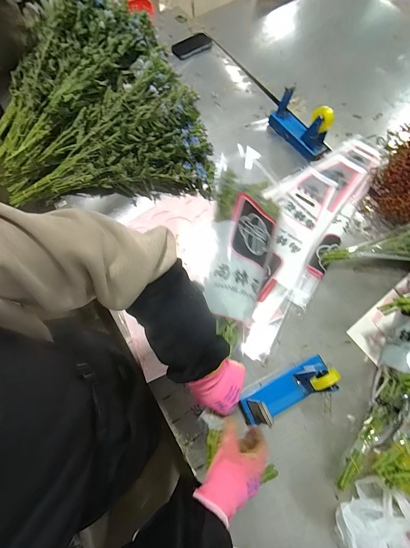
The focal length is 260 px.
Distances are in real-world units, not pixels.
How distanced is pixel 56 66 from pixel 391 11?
1.291 m

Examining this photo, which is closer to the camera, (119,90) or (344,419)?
(344,419)

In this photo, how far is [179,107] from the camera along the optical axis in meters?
0.714

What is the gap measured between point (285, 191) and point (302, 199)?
1.99 inches

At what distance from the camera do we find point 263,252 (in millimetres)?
542

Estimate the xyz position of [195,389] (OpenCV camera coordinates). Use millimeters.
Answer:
(-14, 177, 401)

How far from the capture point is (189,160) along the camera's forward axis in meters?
0.717

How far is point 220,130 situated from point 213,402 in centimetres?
79.4

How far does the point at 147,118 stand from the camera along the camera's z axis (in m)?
0.711

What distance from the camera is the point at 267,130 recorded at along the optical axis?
2.801 feet

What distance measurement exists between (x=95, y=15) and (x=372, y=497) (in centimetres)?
133.7

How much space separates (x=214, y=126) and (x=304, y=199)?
37.3 centimetres

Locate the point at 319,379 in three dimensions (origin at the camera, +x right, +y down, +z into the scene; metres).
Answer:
(0.208, 0.191, 0.475)

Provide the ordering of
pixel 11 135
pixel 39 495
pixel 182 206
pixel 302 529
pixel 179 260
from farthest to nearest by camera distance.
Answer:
pixel 11 135 → pixel 182 206 → pixel 302 529 → pixel 179 260 → pixel 39 495

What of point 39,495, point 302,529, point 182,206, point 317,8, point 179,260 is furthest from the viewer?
point 317,8

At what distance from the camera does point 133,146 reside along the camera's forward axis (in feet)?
2.368

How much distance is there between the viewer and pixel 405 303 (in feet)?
1.574

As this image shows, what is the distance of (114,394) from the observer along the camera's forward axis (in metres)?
0.426

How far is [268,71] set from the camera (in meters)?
1.237

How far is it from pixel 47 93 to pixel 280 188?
2.466 ft

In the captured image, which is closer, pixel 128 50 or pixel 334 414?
pixel 334 414

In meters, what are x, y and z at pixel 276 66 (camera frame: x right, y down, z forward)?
(0.334, -0.969, 1.225)

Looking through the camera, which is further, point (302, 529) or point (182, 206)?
point (182, 206)
